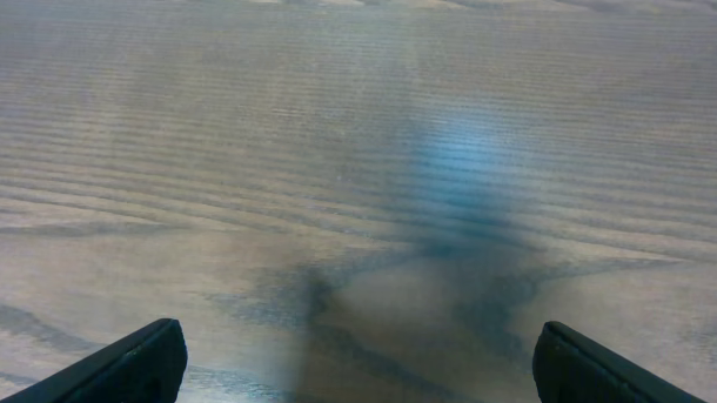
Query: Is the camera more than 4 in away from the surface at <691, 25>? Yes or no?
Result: Yes.
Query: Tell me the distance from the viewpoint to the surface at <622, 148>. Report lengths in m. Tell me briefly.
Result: Measured from the camera, the surface at <622, 148> is 0.22 m away.
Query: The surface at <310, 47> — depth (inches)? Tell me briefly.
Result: The depth of the surface at <310, 47> is 10 in.
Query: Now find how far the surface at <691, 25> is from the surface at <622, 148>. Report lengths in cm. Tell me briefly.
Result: Going straight from the surface at <622, 148> to the surface at <691, 25> covers 12 cm.
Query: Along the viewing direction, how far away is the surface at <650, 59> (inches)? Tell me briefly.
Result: The surface at <650, 59> has a depth from the camera of 10 in.
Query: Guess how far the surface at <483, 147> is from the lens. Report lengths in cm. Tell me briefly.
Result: The surface at <483, 147> lies at roughly 22 cm from the camera.
